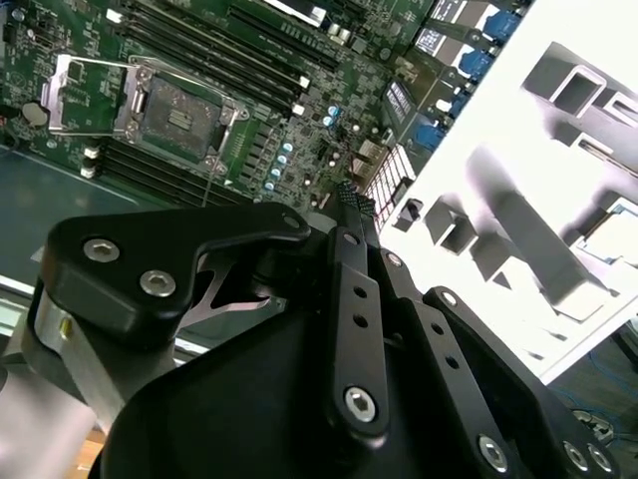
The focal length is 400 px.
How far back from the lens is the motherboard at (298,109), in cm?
The motherboard at (298,109) appears at a camera distance of 31.0 centimetres.
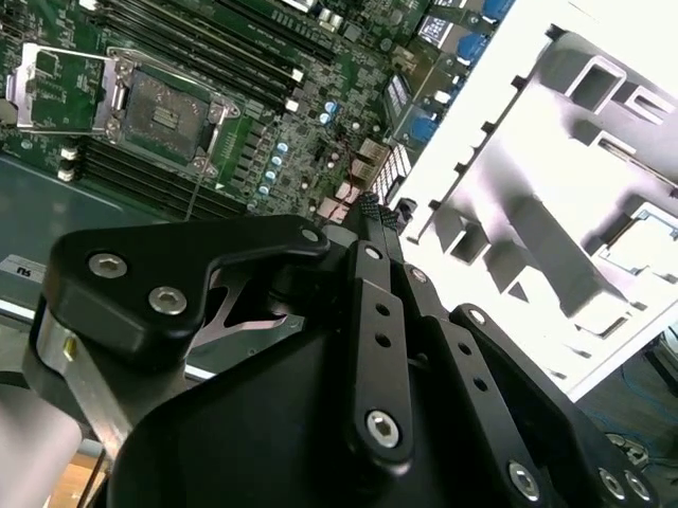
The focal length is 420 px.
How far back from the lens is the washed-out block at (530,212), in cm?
The washed-out block at (530,212) appears at a camera distance of 36.1 centimetres.
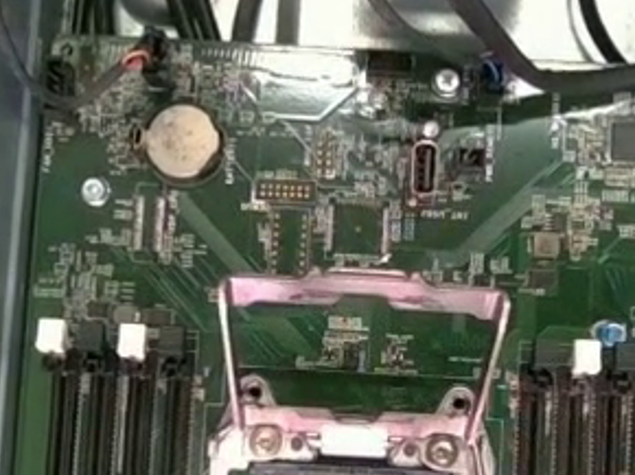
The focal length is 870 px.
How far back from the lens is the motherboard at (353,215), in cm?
The motherboard at (353,215) appears at a camera distance of 23.9 centimetres.
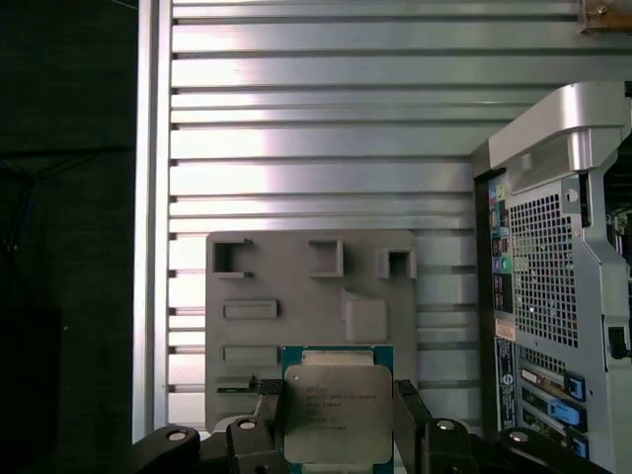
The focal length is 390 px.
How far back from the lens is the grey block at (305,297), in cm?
The grey block at (305,297) appears at a camera distance of 40.5 centimetres.
